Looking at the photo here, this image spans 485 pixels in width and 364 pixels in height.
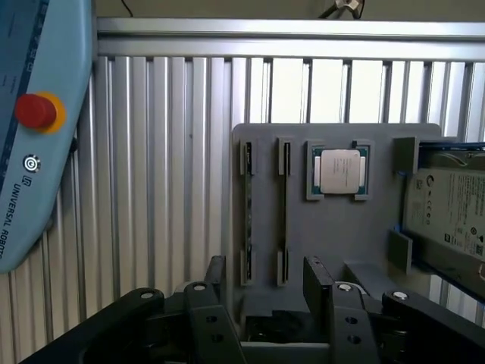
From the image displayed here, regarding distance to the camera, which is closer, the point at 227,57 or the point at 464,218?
the point at 464,218

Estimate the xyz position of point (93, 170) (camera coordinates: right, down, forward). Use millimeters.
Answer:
(-160, -16, 321)

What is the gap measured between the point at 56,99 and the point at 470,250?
35.8cm

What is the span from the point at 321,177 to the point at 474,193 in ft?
0.393

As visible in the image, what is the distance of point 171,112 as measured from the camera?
312 mm

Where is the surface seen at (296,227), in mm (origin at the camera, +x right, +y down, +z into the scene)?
(56, 44, 308)

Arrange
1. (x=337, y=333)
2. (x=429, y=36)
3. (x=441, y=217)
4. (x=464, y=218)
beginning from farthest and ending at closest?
(x=429, y=36) > (x=441, y=217) > (x=464, y=218) > (x=337, y=333)

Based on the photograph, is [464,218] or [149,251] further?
[149,251]

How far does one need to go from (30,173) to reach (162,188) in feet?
0.402

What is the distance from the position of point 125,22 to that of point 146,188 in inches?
6.71

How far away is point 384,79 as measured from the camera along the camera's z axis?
0.987 ft

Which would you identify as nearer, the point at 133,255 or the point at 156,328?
the point at 156,328

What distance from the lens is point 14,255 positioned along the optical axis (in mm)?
294

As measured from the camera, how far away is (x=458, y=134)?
304mm

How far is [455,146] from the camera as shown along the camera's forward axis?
23.1 centimetres

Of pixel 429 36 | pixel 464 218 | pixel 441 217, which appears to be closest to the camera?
pixel 464 218

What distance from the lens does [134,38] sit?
0.304 metres

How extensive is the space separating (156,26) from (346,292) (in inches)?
11.93

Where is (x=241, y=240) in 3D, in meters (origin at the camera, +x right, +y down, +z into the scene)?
(0.000, 0.058, 0.316)

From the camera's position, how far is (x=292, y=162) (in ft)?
0.934

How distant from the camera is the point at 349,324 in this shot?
3.11 inches

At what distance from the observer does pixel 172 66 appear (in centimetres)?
30.5

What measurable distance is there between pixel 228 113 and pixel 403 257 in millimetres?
221
